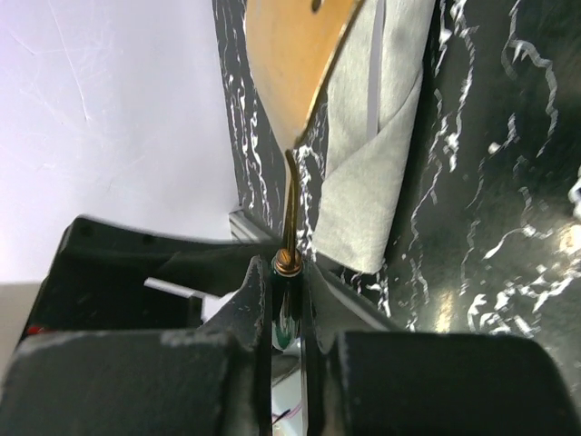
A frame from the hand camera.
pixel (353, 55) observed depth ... 28.3 cm.
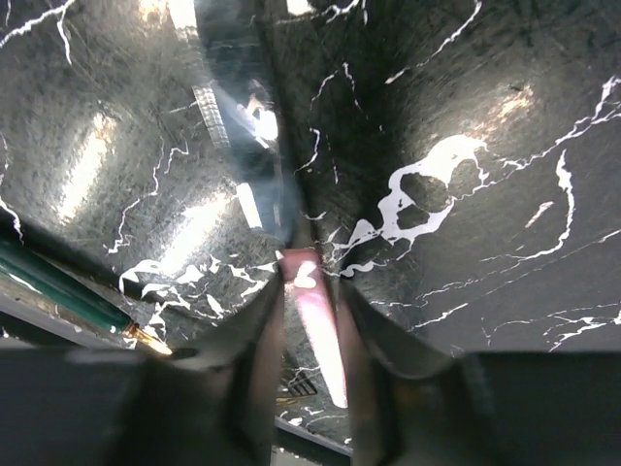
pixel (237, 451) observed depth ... 6.6 cm.
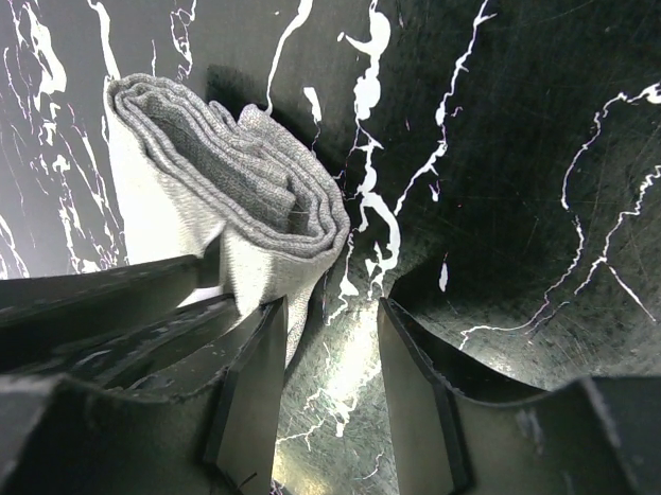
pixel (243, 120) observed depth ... 14.3 cm.
